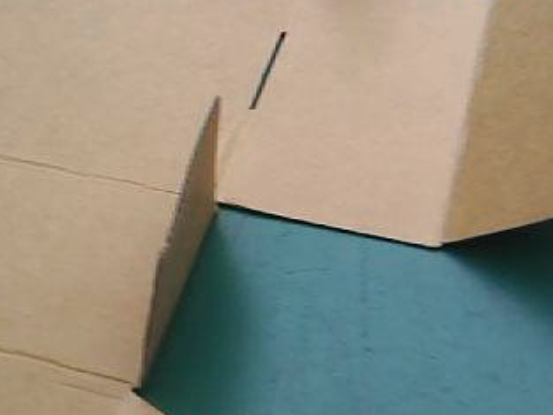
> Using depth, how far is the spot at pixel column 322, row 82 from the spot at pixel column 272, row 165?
~0.061 meters
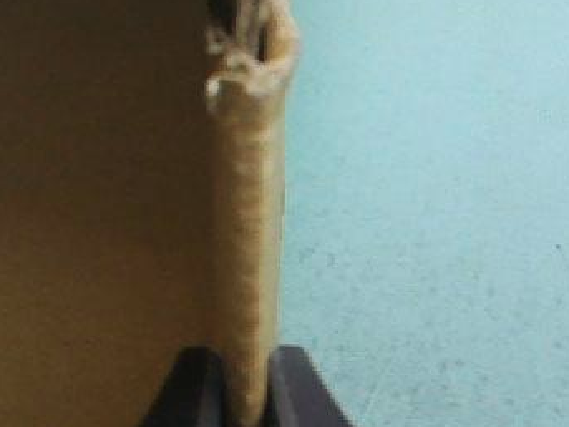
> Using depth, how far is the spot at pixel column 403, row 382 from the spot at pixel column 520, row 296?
~0.058 meters
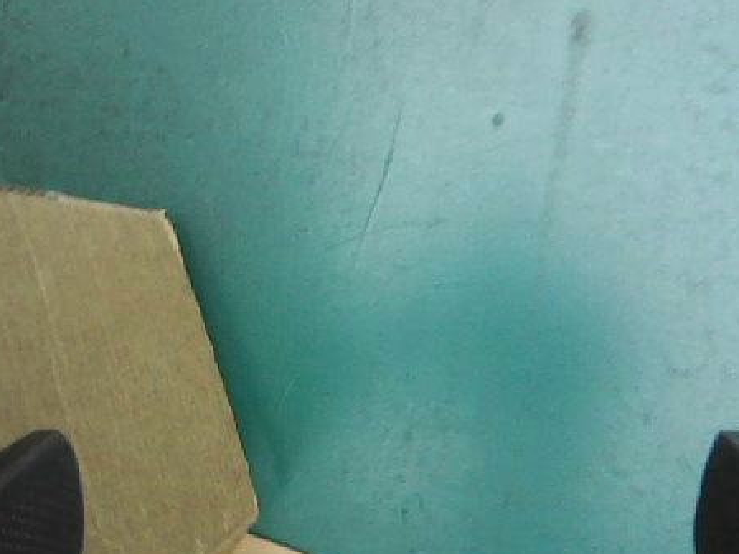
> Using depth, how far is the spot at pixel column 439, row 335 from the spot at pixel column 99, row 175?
~0.129 meters
